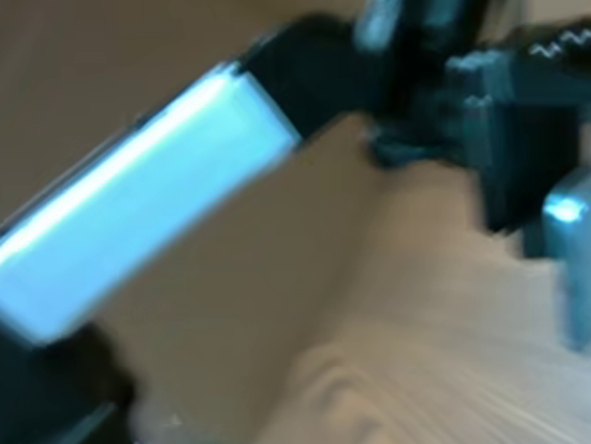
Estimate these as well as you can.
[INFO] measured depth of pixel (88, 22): 87.3 cm
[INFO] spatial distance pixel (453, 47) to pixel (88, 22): 68.1 cm
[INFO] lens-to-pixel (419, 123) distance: 32.2 cm
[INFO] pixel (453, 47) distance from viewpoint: 33.0 cm
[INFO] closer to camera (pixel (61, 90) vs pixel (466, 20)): pixel (466, 20)
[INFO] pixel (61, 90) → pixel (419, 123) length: 68.2 cm
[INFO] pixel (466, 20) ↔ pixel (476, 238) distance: 41.7 cm
